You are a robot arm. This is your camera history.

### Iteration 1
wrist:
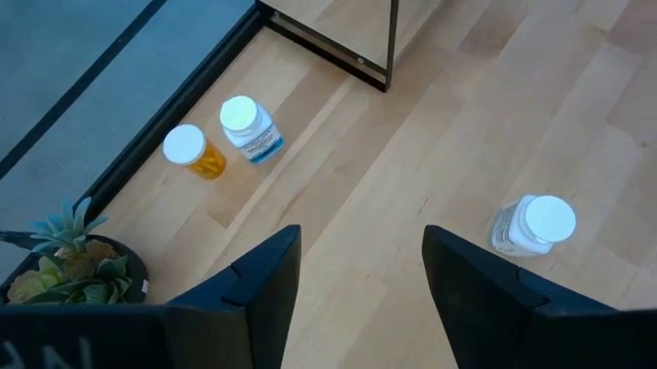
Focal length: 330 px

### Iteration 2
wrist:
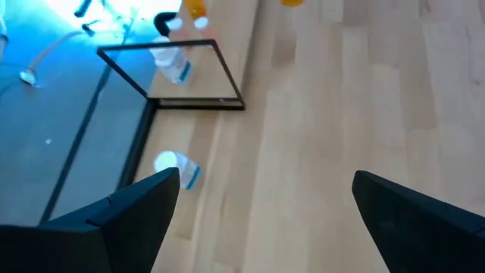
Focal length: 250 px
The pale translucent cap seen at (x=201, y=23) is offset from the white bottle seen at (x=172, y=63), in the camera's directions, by 0.049 metres to the right, 0.080 metres up and 0.015 metres forward.
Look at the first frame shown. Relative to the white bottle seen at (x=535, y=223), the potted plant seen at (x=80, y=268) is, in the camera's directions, 0.391 metres to the left, 0.041 metres down and 0.020 metres forward.
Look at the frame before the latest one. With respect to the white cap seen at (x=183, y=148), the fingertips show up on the right side of the frame.
